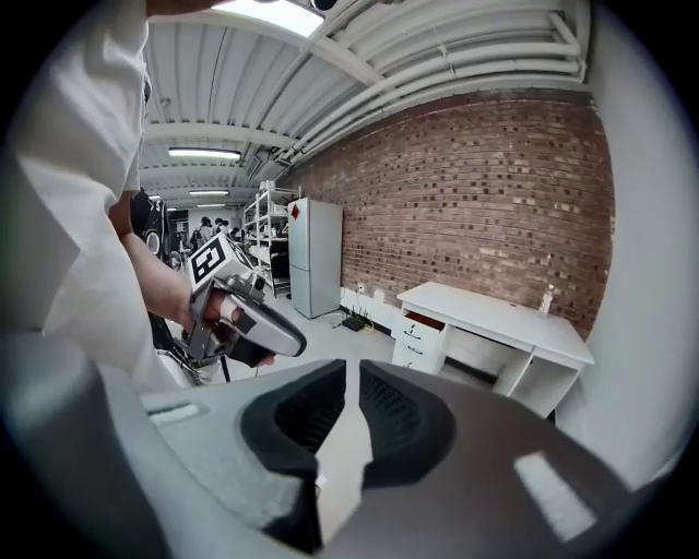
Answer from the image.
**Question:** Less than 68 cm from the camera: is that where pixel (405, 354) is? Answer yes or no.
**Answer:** No.

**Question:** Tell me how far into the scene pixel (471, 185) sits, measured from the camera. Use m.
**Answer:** About 1.051 m.

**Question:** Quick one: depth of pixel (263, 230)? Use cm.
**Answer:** About 341.1 cm.

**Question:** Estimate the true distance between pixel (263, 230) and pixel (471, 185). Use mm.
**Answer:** About 3790 mm.

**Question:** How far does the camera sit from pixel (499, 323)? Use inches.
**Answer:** About 28.1 in.

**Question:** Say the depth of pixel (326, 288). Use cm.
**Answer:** About 225.8 cm.

